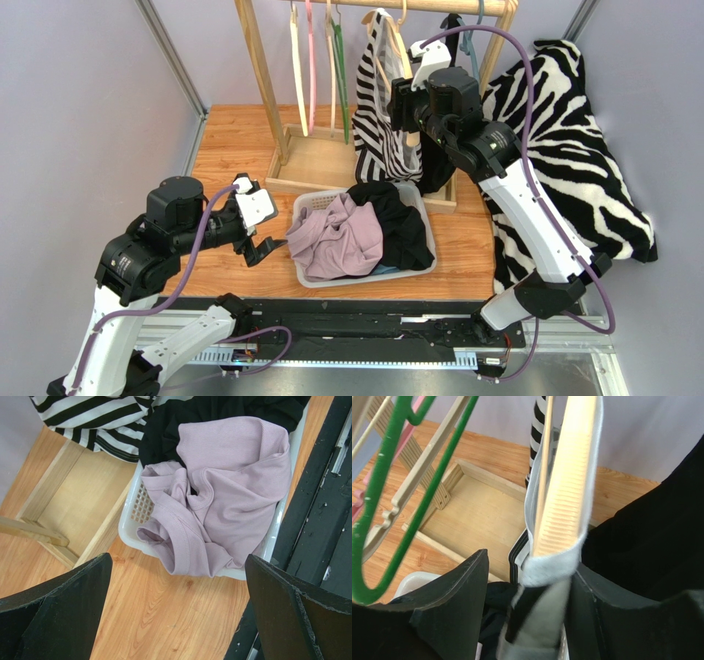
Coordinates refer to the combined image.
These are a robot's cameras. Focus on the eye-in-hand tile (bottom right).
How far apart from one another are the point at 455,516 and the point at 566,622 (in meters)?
0.552

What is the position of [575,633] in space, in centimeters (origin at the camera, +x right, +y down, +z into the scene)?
(1.9, 4.3, 9.7)

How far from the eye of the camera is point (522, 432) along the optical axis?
0.661 m

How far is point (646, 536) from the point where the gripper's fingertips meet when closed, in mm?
238

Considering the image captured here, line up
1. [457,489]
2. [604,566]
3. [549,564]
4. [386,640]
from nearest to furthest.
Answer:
[386,640]
[549,564]
[604,566]
[457,489]

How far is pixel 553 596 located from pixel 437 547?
19.02 inches

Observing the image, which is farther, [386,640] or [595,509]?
[595,509]

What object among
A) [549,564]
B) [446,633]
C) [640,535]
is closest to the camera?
[446,633]

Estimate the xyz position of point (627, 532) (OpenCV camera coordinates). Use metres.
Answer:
(0.162, 0.008, 0.387)

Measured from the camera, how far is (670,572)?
0.246m

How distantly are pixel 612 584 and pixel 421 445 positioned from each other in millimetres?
788

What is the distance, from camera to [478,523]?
608 millimetres

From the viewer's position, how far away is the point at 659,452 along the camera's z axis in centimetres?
55.2

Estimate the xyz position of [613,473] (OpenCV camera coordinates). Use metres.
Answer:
(0.236, -0.151, 0.654)

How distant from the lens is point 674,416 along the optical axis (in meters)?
0.463

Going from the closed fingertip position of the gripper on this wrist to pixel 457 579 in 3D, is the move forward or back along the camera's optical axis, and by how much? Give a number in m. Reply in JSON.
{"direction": "back", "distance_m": 0.054}

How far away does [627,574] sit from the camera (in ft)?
1.140

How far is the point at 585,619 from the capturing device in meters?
0.080

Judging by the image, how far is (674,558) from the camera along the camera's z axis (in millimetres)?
246

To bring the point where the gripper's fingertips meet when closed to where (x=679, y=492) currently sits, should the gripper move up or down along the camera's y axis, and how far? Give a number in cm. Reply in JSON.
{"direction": "up", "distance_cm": 5.8}

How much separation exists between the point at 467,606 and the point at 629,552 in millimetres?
315

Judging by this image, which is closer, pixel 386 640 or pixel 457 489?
pixel 386 640

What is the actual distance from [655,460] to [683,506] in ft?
1.225

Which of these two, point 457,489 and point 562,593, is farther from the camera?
point 457,489

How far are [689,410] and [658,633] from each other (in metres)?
0.544

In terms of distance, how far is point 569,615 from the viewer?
109 millimetres

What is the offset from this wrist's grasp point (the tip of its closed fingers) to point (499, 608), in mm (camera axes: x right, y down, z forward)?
(-47, 128, 274)
